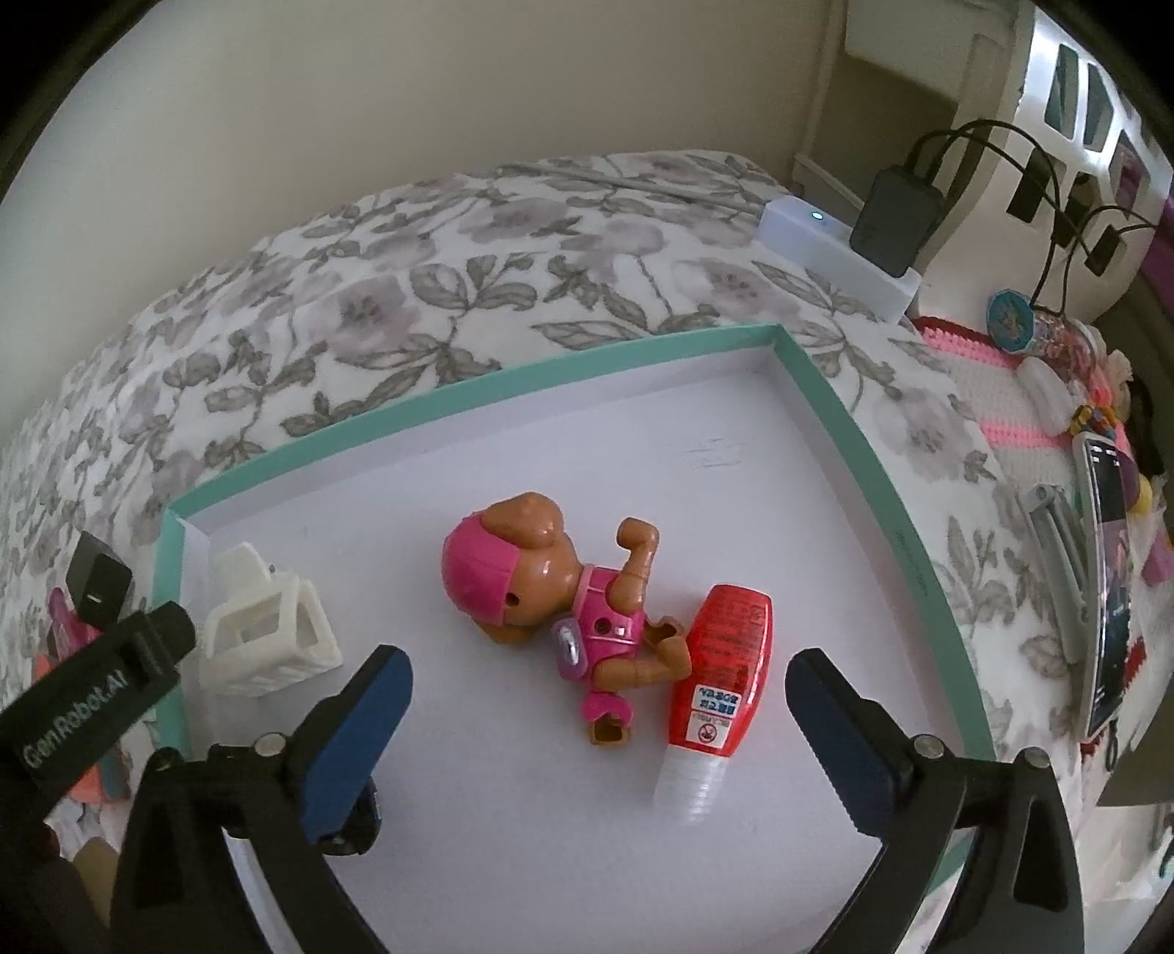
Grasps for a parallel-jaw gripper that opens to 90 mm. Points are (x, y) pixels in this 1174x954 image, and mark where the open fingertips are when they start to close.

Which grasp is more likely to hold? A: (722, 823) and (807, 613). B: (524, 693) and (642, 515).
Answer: B

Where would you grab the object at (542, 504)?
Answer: [[561, 754], [671, 543]]

